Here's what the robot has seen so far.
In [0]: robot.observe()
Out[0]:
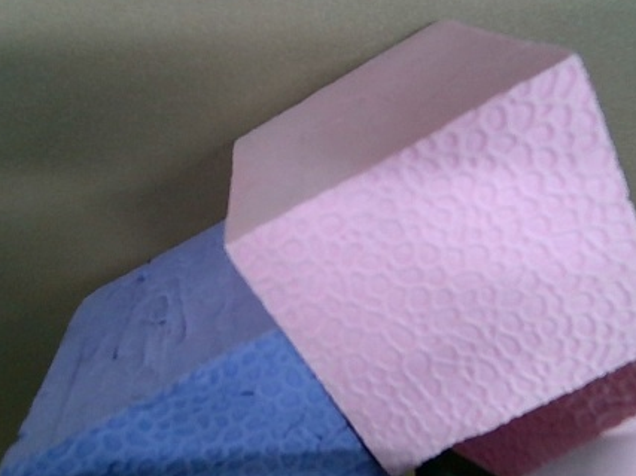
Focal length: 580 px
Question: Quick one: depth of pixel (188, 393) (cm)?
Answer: 10.3cm

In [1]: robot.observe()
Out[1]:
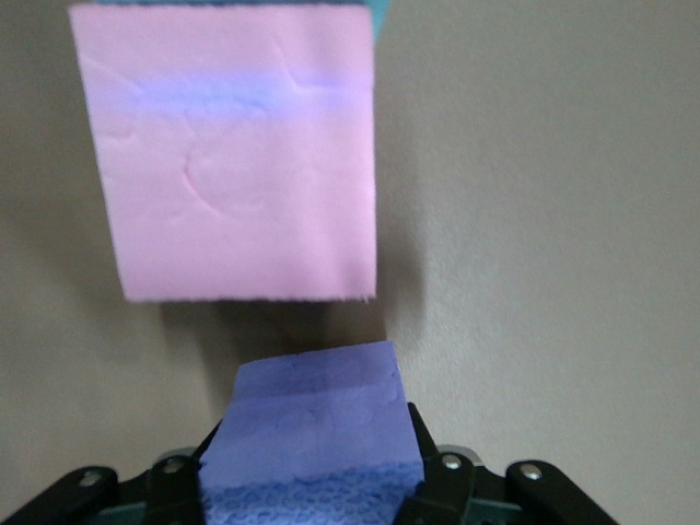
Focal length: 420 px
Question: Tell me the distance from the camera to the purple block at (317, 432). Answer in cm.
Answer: 11.4cm

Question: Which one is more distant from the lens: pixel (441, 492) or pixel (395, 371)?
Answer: Pixel (395, 371)

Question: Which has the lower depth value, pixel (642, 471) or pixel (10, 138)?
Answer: Pixel (10, 138)

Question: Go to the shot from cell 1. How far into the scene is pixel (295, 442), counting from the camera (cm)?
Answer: 11.1cm

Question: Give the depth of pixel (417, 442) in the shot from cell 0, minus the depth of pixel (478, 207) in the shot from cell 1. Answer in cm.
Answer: -4.6cm

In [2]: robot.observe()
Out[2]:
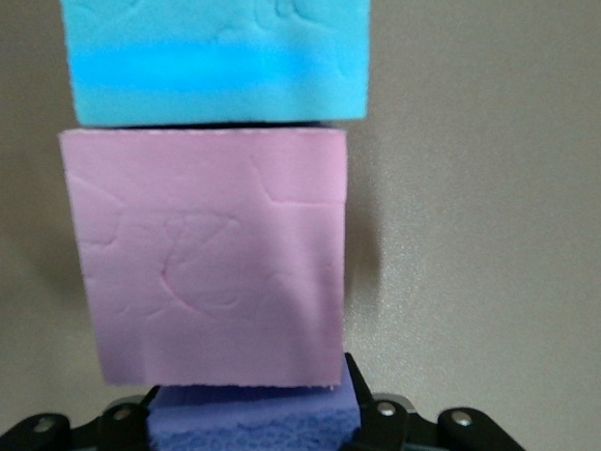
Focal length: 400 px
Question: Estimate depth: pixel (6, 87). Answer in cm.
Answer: 13.0cm

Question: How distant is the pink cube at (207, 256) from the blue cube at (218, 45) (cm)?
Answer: 4.5cm

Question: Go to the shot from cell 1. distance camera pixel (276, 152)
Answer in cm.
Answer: 9.3cm

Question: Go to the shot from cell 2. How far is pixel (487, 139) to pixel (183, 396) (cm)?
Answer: 13.0cm

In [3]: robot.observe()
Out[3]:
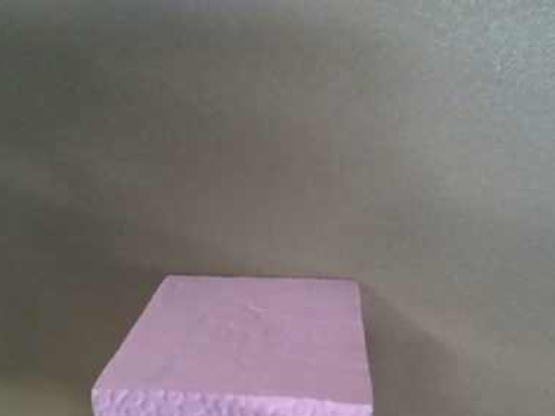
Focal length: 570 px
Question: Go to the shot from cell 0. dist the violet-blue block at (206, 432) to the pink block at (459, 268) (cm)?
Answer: 5.4cm

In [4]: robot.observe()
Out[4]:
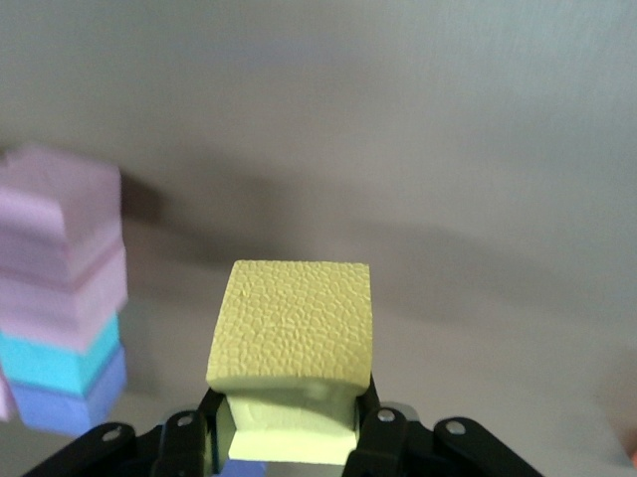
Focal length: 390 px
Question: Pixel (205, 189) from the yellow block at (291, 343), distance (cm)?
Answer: 16.6cm

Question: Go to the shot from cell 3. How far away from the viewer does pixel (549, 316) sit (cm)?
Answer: 16.9cm

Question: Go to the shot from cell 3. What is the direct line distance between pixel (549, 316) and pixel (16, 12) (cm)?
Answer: 17.6cm

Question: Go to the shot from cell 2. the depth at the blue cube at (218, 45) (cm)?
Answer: 7.9cm

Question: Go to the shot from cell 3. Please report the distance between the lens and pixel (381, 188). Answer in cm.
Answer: 16.3cm

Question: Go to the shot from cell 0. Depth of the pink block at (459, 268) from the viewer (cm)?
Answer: 9.5cm

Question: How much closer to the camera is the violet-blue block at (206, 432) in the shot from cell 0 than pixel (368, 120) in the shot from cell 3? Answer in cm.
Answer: 5.1cm

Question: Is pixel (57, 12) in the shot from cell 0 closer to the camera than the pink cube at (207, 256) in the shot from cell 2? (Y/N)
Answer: N

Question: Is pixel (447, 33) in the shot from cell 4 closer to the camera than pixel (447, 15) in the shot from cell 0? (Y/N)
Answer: N

